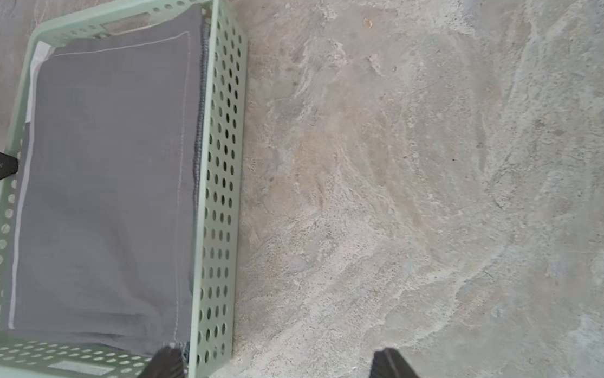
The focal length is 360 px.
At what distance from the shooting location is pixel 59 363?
32.7cm

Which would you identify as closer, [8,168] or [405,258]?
[405,258]

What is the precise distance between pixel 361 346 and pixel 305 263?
2.92 inches

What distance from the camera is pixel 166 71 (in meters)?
0.360

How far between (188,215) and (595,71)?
13.45 inches

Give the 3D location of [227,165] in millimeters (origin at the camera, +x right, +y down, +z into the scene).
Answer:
(-69, -21, 332)

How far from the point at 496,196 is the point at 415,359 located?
12.9cm

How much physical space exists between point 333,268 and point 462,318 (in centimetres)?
10.0

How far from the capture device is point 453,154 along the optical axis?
0.302 meters

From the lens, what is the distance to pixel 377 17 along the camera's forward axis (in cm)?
34.2

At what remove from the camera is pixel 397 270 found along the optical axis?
0.304 meters

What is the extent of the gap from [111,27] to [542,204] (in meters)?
0.462

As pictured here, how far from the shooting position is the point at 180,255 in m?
0.331

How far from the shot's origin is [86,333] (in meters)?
0.347

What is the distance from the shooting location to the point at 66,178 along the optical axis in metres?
0.369

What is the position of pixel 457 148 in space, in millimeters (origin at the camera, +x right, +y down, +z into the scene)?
(124, -31, 301)

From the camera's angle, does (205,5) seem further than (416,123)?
Yes

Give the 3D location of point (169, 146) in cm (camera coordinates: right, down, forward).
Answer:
(-13.0, -3.9, 34.6)

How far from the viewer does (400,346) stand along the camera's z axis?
29.5 cm

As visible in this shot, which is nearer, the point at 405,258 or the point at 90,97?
the point at 405,258

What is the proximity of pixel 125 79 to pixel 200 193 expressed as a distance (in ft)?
0.572
